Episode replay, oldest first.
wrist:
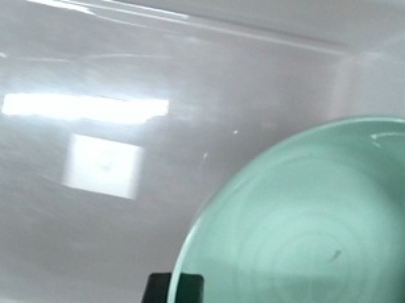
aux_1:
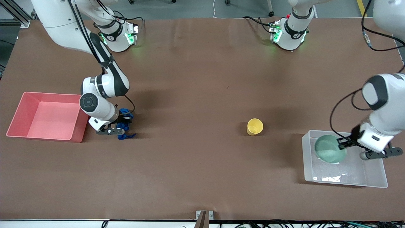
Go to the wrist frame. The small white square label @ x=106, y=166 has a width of 4.7 cm.
